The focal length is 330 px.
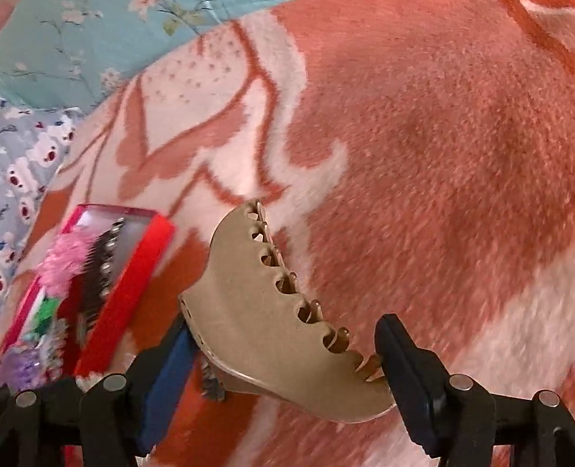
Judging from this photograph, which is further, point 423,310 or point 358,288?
point 358,288

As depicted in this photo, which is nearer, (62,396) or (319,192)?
(62,396)

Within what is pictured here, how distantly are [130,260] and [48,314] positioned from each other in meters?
0.185

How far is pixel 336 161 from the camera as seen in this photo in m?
0.252

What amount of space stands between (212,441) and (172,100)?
409 mm

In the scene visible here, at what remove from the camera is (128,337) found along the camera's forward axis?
0.807 ft

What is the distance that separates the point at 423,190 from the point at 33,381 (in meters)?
0.420

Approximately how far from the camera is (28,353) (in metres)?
0.273

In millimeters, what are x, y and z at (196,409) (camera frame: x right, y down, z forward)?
(-62, 119, 196)

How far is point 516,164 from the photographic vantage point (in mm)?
155

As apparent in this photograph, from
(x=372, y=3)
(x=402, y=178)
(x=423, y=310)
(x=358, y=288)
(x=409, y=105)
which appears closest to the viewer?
(x=423, y=310)

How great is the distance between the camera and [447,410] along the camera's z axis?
0.222 feet

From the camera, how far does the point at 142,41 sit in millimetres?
410

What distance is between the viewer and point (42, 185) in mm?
523

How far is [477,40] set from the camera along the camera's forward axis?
8.53 inches

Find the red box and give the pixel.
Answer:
[129,282]

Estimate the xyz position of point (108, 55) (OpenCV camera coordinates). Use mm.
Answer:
(-297, -297, 431)

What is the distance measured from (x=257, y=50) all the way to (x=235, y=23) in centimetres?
5.3
